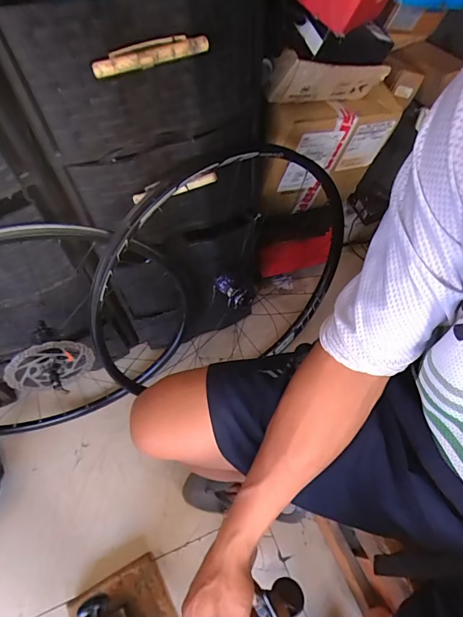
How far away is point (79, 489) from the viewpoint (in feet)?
3.04

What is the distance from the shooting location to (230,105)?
0.60m

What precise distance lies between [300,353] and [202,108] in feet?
1.22

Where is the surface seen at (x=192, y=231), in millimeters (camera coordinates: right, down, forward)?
(-77, -151, 775)

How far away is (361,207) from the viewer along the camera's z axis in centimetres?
102.3

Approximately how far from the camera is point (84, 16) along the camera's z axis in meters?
0.43

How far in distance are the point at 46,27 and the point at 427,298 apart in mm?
475

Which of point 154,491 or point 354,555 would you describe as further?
point 154,491

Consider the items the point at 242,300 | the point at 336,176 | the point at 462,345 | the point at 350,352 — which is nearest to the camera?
the point at 462,345

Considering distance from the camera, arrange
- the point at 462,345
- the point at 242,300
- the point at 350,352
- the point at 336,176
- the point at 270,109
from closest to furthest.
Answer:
1. the point at 462,345
2. the point at 350,352
3. the point at 270,109
4. the point at 242,300
5. the point at 336,176

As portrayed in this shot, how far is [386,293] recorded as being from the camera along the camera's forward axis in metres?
0.32

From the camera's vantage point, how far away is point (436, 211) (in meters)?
0.25

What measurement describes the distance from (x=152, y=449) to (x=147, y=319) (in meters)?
0.46

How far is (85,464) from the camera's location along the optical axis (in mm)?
945

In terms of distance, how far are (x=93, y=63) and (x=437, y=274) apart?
0.43m

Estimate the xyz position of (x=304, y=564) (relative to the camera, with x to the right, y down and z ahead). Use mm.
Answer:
(155, 544, 842)

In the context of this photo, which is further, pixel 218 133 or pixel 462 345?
pixel 218 133

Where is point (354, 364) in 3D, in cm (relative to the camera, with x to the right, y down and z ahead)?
(11.7, 5.4, 37.8)

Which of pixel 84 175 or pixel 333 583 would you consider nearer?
pixel 84 175

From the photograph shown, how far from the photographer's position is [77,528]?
0.89 m

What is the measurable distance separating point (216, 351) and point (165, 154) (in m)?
0.58

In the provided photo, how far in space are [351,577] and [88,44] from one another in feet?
3.08

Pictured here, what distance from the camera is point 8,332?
2.598 feet
